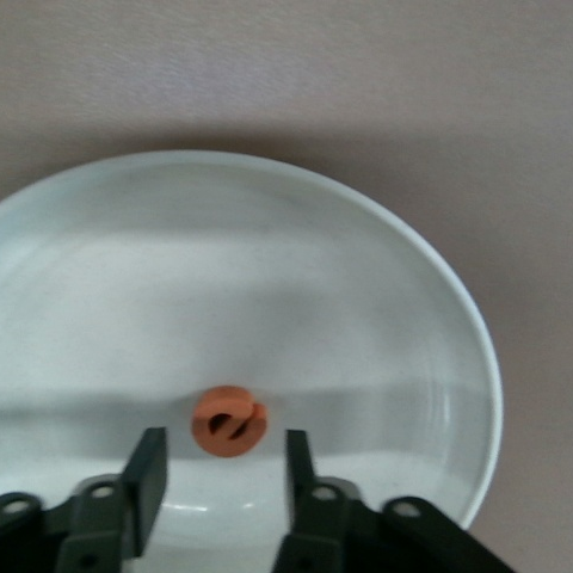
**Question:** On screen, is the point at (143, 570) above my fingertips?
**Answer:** no

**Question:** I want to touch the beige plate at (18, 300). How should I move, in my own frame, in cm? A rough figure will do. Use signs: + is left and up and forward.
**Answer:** 7, 6, -1

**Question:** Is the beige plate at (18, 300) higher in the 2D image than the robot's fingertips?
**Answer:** yes

